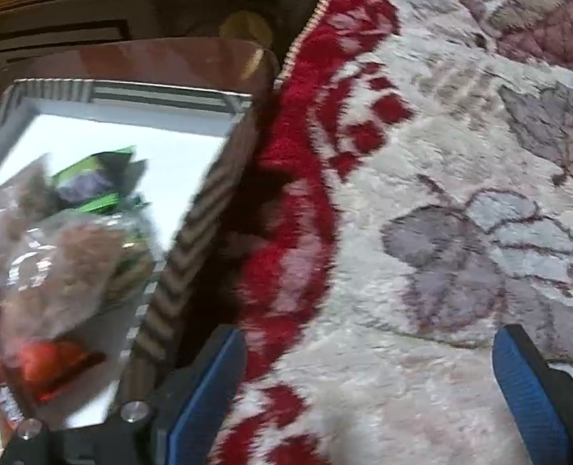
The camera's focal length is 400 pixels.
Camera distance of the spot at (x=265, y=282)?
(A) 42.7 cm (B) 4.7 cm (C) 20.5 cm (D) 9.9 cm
C
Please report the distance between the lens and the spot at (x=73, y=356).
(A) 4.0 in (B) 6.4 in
B
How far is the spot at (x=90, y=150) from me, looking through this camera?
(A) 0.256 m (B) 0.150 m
A
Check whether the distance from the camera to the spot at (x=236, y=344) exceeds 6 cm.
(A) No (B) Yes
B
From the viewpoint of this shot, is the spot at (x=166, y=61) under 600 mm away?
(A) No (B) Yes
B
